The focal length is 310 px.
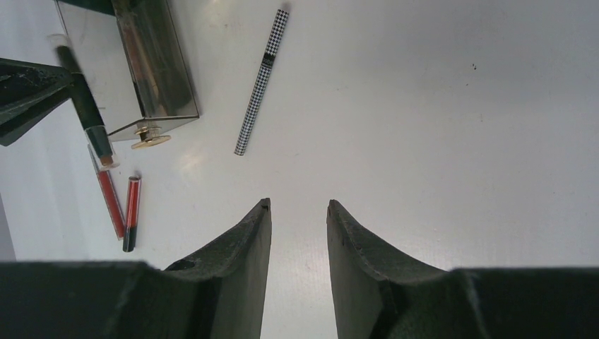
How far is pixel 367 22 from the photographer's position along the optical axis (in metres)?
0.22

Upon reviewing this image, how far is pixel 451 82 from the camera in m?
0.20

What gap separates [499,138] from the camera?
192 millimetres

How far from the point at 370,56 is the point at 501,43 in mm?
81

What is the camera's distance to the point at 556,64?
0.17 m

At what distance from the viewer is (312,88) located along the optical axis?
247mm

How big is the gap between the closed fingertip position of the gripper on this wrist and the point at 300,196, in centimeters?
12.0

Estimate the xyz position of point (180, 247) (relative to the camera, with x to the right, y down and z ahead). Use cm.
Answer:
(-14.3, 9.2, 35.8)

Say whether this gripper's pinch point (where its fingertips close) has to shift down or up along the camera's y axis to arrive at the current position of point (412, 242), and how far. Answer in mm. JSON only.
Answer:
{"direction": "down", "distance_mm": 38}

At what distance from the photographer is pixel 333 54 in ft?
0.77

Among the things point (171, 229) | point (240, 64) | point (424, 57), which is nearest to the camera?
point (424, 57)

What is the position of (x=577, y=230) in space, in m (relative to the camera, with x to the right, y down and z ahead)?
(0.166, 0.037, 0.181)

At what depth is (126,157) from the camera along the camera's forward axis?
0.38 metres

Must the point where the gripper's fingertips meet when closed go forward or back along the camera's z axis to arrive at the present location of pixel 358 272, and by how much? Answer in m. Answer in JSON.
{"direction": "back", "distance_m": 0.079}

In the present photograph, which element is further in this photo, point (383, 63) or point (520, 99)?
point (383, 63)

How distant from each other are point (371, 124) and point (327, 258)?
0.396 feet

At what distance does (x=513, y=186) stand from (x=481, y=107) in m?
0.05

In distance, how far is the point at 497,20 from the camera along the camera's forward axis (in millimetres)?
183

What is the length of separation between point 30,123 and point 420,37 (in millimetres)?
321

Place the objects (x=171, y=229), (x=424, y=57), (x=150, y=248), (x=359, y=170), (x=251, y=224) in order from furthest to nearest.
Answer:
1. (x=150, y=248)
2. (x=171, y=229)
3. (x=359, y=170)
4. (x=424, y=57)
5. (x=251, y=224)

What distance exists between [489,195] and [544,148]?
42 mm

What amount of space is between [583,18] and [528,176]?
0.09 metres

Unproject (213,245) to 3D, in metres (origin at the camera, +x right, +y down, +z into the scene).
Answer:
(-0.027, 0.023, 0.091)

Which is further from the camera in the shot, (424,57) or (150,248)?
(150,248)

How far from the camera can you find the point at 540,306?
0.03 metres

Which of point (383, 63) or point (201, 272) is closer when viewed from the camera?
point (201, 272)

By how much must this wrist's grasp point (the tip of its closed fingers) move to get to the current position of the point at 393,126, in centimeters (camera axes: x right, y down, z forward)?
(6.8, -4.9, 7.2)
